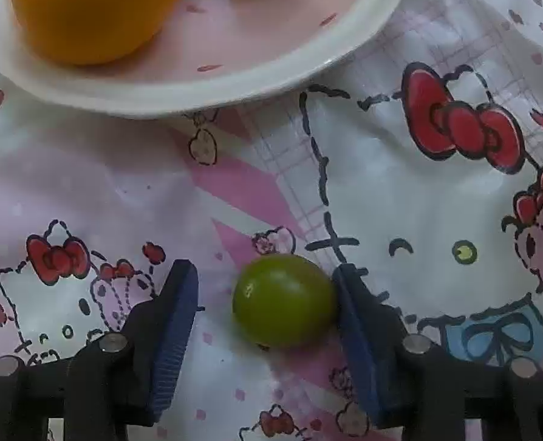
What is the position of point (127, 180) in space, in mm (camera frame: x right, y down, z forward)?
(-50, -13, 123)

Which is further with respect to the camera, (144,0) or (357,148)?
(357,148)

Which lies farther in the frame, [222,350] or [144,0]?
[222,350]

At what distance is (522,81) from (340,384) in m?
0.143

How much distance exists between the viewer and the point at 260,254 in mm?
129

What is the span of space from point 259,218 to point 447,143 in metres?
0.078

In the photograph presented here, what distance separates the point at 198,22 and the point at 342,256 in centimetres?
10.5

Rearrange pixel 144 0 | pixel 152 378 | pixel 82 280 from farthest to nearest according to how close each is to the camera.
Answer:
pixel 82 280 → pixel 144 0 → pixel 152 378

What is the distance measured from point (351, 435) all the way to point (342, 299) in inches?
2.02

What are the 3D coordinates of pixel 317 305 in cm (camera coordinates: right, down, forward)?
(1.4, 2.6, 11.0)

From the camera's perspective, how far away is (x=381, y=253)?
12.9 cm

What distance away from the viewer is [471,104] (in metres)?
0.131

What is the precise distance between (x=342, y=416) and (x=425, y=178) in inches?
3.56

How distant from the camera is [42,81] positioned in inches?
3.87

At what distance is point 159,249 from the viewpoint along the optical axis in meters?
0.125

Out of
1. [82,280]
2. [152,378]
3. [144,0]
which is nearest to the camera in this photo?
[152,378]

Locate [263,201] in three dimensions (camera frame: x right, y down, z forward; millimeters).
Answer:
(-3, -6, 131)

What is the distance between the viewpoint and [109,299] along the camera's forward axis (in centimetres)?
12.0

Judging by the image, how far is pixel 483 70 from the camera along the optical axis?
13.0 cm

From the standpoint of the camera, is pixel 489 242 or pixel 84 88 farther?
pixel 489 242

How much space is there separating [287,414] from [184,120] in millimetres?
110

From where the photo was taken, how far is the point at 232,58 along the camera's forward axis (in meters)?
0.125

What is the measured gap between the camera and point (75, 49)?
0.098 m
